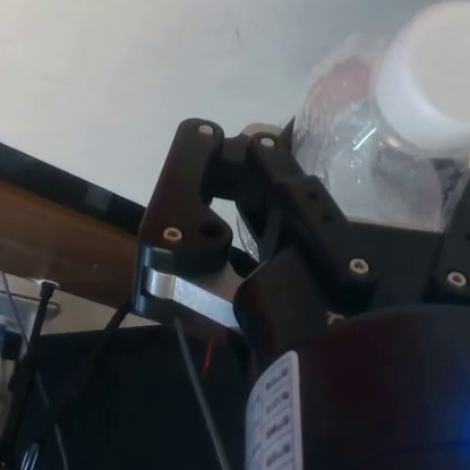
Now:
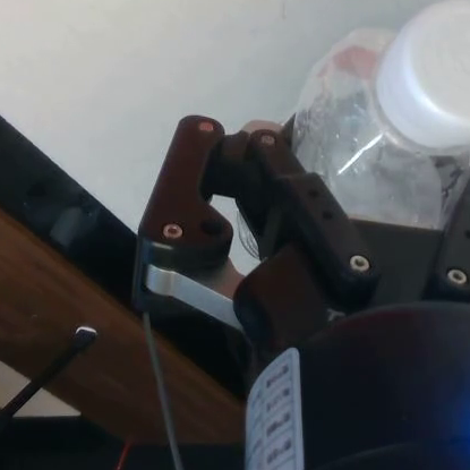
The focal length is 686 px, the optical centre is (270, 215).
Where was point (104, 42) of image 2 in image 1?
[73, 76]
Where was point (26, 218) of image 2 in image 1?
[59, 195]
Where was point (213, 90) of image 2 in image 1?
[192, 101]
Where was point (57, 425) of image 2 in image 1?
[144, 333]
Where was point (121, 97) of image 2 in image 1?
[106, 116]
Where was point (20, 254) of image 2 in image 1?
[64, 225]
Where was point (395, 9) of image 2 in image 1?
[354, 18]
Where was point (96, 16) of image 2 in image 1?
[57, 57]
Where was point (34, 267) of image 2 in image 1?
[80, 233]
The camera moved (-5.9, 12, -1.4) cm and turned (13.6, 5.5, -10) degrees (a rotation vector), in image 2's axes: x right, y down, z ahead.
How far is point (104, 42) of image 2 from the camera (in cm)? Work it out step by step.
Same point in image 1: (73, 76)
Lens distortion: small
Corrected for the turn = (73, 76) rotated by (-13.6, -5.5, 10) degrees = (19, 200)
Parallax in y = 200 - 42 = 158 px
Pixels from centre = 200 - 215 = -15 px
Depth = (focal length * move down - pixels from centre * move ahead) / parallax = (686 * 12 - (-15) * (-1.4)) / 158 = (8232 - 21) / 158 = 8211 / 158 = 52.0 cm
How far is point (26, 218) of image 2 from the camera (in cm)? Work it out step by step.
Same point in image 1: (59, 195)
Lens distortion: small
Corrected for the turn = (59, 195) rotated by (-13.6, -5.5, 10) degrees = (-27, 317)
Parallax in y = 317 - 218 = 99 px
Pixels from centre = 317 - 215 = 102 px
Depth = (focal length * move down - pixels from centre * move ahead) / parallax = (686 * 12 - 102 * (-1.4)) / 99 = (8232 - (-142.8)) / 99 = 8374.8 / 99 = 84.6 cm
